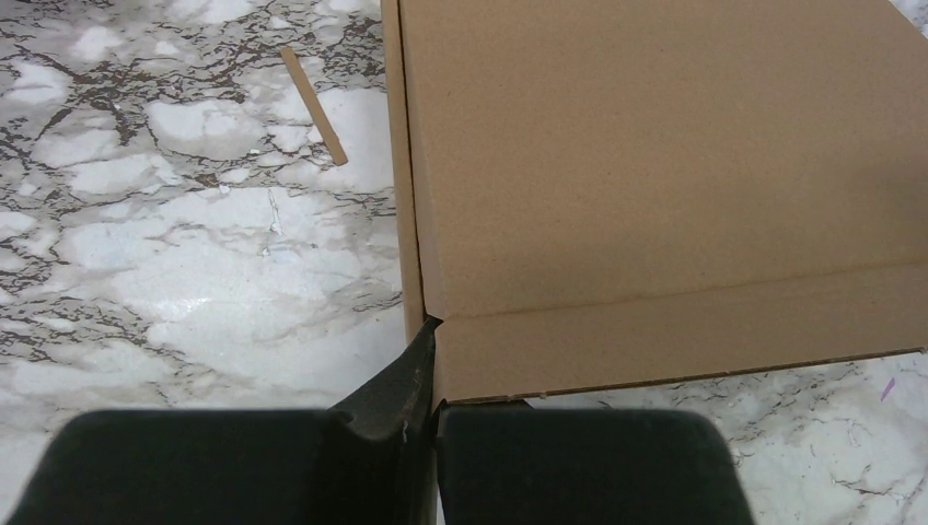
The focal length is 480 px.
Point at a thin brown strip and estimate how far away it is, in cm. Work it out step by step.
Pixel: (291, 60)
Endpoints: (284, 47), (342, 163)
Span in the image = sqrt((342 - 284)^2 + (163 - 47)^2) = 130 px
Real span: about 5.0 cm
Distance = focal length * real span / span in the image = 480 * 5.0 / 130 = 18.5 cm
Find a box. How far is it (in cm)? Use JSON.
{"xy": [662, 150], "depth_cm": 14.0}
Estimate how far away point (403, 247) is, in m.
0.171
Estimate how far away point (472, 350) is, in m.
0.103
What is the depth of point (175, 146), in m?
0.171
